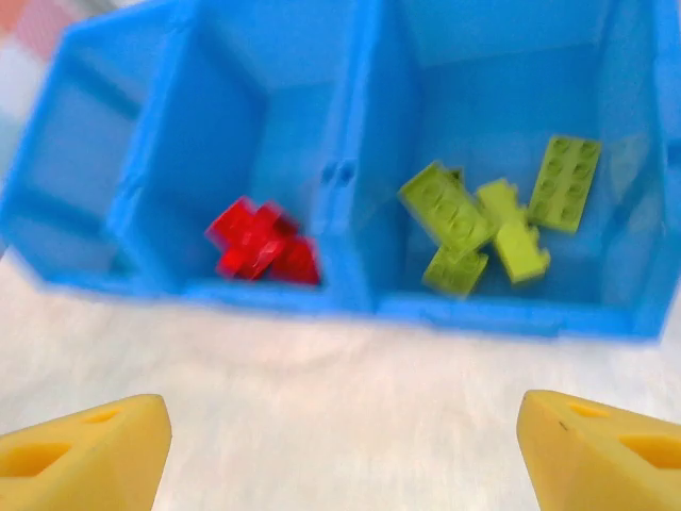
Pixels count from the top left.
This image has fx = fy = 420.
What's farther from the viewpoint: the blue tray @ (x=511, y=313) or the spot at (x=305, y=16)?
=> spot at (x=305, y=16)
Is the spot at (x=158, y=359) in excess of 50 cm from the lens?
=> nope
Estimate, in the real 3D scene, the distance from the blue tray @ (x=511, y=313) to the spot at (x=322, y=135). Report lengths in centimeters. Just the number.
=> 23
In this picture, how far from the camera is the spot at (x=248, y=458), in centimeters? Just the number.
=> 31
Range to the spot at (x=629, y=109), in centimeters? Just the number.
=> 22
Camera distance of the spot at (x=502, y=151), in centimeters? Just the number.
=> 31
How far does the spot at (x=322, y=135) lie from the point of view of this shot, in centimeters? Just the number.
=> 37
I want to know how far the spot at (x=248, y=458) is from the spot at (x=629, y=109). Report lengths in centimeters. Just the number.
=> 33
